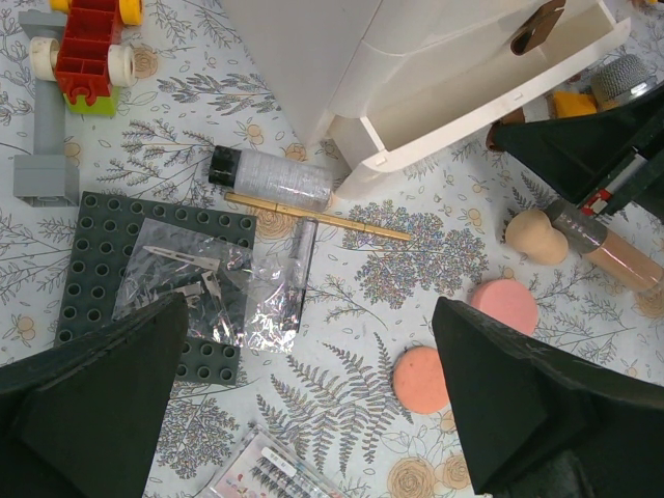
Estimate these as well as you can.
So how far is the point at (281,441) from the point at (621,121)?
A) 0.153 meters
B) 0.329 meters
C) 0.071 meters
B
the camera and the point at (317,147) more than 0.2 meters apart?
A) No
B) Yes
B
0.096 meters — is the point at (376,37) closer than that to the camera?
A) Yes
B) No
B
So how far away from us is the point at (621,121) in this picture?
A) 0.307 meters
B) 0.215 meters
A
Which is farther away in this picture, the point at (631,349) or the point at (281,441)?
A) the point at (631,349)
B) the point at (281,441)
A
